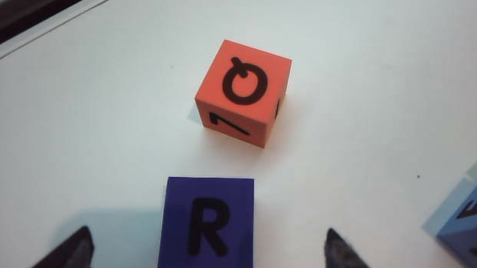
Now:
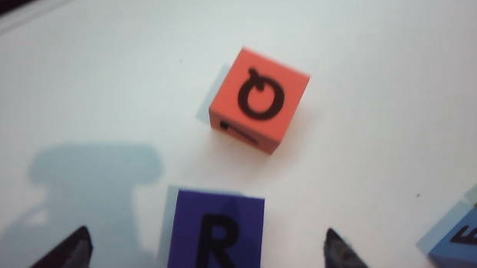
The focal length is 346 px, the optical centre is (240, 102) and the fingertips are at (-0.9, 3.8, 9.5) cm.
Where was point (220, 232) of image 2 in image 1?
[211, 214]
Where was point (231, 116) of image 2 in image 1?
[217, 104]
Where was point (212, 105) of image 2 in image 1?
[198, 94]
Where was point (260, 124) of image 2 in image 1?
[246, 108]
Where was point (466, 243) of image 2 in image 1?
[472, 214]
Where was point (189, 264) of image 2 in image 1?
[181, 250]
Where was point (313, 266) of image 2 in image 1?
[312, 259]
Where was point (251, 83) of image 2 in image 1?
[234, 71]
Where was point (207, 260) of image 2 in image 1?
[198, 244]
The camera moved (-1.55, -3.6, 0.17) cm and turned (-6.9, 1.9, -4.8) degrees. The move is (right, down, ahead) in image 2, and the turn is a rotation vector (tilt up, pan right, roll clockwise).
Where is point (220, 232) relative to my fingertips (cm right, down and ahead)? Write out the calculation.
Match in image 1: (211, 214)
Lens distortion: small
With the camera's turn undone = (211, 214) rotated by (6.9, -1.9, 4.8) degrees = (193, 167)
Shift in y = 167 - 232 = -65 px
Pixels from centre = 167 - 102 = 65 px
Depth = (focal length * move down - pixels from centre * move ahead) / shift = (346 * (-3.6) - 65 * 0.17) / (-65) = (-1245.6 - 11.05) / (-65) = -1256.65 / (-65) = 19.3 cm
Right of the camera = (x - centre x) * depth / focal length = (220 - 240) * 19.3 / 346 = -1.1 cm
Down from the camera = (y - centre y) * depth / focal length = (232 - 102) * 19.3 / 346 = 7.3 cm
Offset = (right, down, depth) - fingertips = (-1.1, 7.3, 19.3) - (-0.9, 3.8, 9.5) = (-0.2, 3.5, 9.8) cm
Between the fingers? no
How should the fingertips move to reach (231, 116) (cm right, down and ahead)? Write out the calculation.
Match in image 1: (217, 104)
Lens distortion: small
With the camera's turn undone = (217, 104) rotated by (6.9, -1.9, 4.8) degrees = (207, 60)
Shift in y = 60 - 116 = -56 px
Pixels from centre = 60 - 102 = -42 px
Depth = (focal length * move down - pixels from centre * move ahead) / shift = (346 * (-3.6) - (-42) * 0.17) / (-56) = (-1245.6 - (-7.14)) / (-56) = -1238.46 / (-56) = 22.1 cm
Right of the camera = (x - centre x) * depth / focal length = (231 - 240) * 22.1 / 346 = -0.6 cm
Down from the camera = (y - centre y) * depth / focal length = (116 - 102) * 22.1 / 346 = 0.9 cm
Offset = (right, down, depth) - fingertips = (-0.6, 0.9, 22.1) - (-0.9, 3.8, 9.5) = (0.3, -2.9, 12.6) cm
Between the fingers? no
